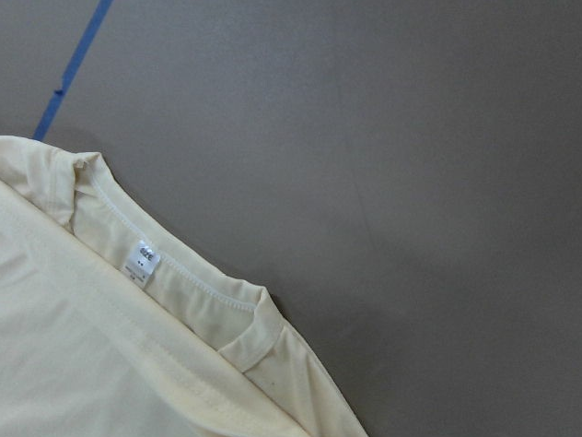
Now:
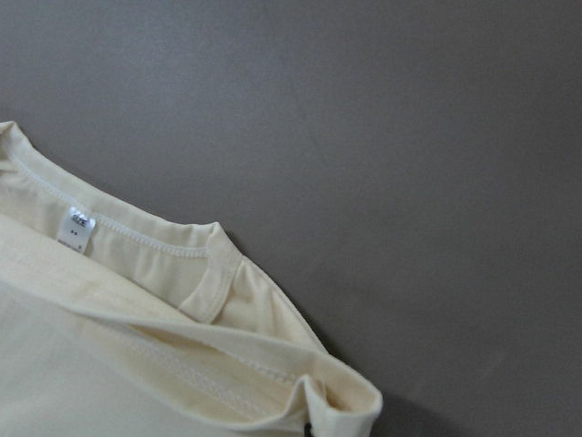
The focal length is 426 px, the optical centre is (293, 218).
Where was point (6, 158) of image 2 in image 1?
[89, 183]
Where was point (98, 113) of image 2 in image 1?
[175, 161]
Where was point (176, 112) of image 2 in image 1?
[244, 175]
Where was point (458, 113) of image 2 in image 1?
[495, 234]
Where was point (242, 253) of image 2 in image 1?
[284, 318]
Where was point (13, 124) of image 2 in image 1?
[98, 155]
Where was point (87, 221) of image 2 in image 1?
[152, 256]
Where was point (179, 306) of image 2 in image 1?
[220, 348]
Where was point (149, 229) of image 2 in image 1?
[206, 275]
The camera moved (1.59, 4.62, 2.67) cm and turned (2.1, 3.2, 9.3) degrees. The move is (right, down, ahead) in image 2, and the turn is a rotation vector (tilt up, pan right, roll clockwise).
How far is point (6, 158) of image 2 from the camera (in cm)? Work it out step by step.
In image 1: (89, 183)
Lens distortion: small
Without the rotation = (89, 183) rotated by (-2.1, -3.2, -9.3) degrees = (57, 234)
Disparity in y = 234 − 158 = 76 px
Pixels from centre = 234 − 218 = 16 px
Depth = (focal length × move down − pixels from centre × move ahead) ÷ disparity = (426 × 4.62 − 16 × 2.67) ÷ 76 = (1968.12 − 42.72) ÷ 76 = 1925.4 ÷ 76 = 25.3 cm
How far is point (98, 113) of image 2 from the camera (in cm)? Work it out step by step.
In image 1: (175, 161)
Lens distortion: small
Without the rotation = (175, 161) rotated by (-2.1, -3.2, -9.3) degrees = (143, 198)
Disparity in y = 198 − 113 = 85 px
Pixels from centre = 198 − 218 = -20 px
Depth = (focal length × move down − pixels from centre × move ahead) ÷ disparity = (426 × 4.62 − (-20) × 2.67) ÷ 85 = (1968.12 − (-53.4)) ÷ 85 = 2021.52 ÷ 85 = 23.8 cm
